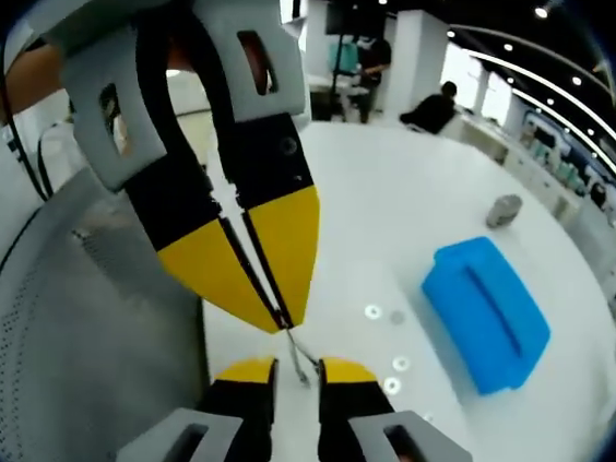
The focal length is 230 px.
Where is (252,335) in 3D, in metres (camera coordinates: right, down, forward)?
(-0.048, 0.092, 0.185)

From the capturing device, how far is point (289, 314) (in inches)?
2.87

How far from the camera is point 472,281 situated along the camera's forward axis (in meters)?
0.250

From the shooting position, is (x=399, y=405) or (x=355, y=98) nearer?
(x=399, y=405)

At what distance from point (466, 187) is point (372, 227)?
14.58 inches

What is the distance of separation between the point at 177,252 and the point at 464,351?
10.09 inches

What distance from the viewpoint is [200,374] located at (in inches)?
6.23

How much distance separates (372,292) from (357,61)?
1.754 metres

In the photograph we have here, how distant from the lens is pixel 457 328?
0.185 meters

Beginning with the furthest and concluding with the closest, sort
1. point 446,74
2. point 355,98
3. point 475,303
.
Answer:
1. point 446,74
2. point 355,98
3. point 475,303

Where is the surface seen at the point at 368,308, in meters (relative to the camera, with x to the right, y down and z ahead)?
(0.062, 0.077, 0.218)

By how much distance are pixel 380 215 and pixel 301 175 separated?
0.295m

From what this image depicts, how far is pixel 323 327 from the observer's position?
0.199m

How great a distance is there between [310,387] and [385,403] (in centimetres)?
11.9

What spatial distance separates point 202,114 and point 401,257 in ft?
14.586

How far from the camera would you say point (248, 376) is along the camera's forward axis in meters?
0.074

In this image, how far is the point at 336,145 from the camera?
1.739ft

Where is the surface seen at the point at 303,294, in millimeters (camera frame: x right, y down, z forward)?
(-1, 20, 72)

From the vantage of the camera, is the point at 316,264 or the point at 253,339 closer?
the point at 253,339

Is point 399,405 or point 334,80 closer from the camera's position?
point 399,405

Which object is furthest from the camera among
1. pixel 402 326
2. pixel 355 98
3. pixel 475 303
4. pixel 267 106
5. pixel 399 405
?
pixel 355 98

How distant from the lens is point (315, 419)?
135 millimetres

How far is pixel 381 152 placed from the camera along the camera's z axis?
537 mm
